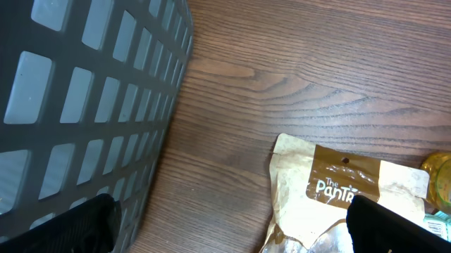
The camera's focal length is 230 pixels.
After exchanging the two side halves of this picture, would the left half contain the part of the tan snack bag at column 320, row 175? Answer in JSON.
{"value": "yes"}
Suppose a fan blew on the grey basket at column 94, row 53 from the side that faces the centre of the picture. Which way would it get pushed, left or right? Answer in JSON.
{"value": "left"}
